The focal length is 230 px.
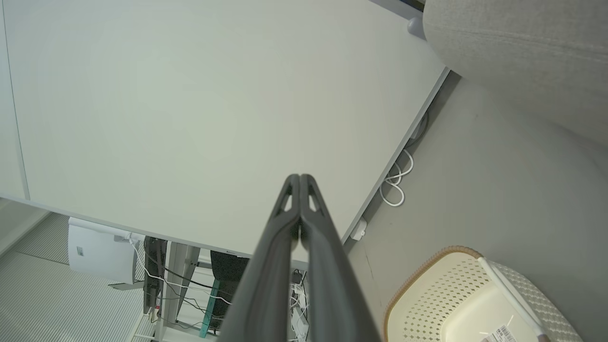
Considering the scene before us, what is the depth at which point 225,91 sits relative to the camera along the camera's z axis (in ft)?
2.15

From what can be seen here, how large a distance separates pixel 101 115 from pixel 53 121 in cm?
15.5

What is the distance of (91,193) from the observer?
790 mm

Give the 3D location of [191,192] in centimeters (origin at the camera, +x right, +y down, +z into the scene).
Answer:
(-38.6, 7.9, 81.1)

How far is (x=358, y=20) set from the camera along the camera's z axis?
58.9 cm

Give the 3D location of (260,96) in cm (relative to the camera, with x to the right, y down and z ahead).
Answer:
(-12.0, -21.1, 66.7)

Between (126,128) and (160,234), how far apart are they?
1.421ft

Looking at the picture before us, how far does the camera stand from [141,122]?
68.1 centimetres

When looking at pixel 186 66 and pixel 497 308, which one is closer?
pixel 497 308

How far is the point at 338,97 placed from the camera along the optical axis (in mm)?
683

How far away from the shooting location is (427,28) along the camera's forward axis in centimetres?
36.8

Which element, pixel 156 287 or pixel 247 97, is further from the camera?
pixel 156 287

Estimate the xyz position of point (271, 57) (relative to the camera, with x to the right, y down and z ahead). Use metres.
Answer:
(-0.080, -0.300, 0.620)

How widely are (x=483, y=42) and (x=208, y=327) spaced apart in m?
1.92

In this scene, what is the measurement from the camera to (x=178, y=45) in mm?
590

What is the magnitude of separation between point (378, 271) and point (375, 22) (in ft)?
2.55

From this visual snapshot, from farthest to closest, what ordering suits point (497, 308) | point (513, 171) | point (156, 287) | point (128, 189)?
point (156, 287), point (128, 189), point (513, 171), point (497, 308)

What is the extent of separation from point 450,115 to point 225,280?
1710mm

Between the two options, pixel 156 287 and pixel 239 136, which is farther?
pixel 156 287

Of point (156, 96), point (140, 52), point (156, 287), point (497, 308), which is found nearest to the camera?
point (497, 308)

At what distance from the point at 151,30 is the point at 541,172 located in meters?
0.93

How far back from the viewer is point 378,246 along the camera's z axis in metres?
0.85

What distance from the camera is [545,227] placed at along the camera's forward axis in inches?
15.74
